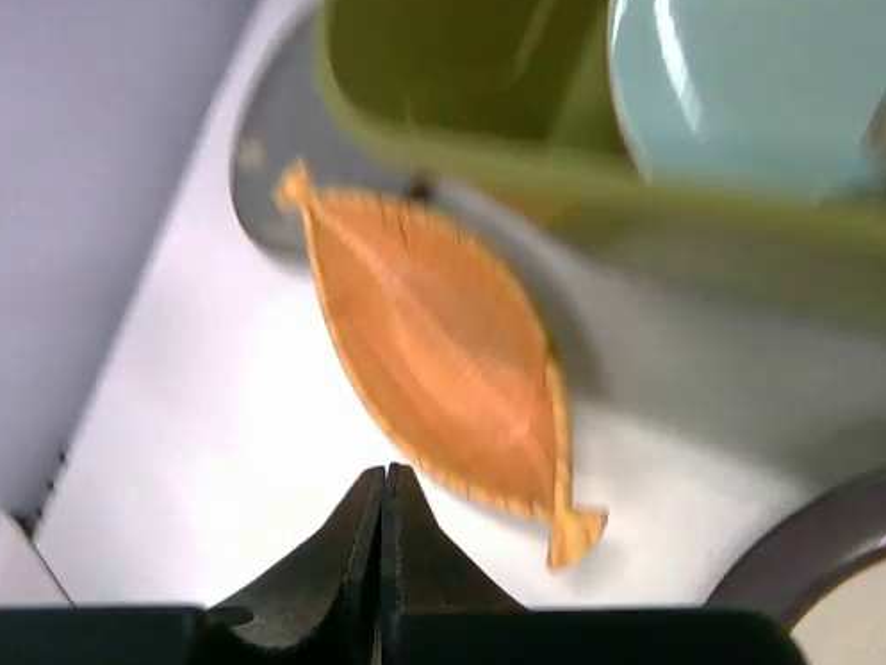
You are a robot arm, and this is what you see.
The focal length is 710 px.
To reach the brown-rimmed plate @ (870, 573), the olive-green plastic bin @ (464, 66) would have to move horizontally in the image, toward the right.
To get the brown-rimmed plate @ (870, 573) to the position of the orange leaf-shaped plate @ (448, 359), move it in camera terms 14 cm to the left, 8 cm up and 13 cm forward.
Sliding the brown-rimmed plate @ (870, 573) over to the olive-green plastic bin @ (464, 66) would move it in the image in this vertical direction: up.
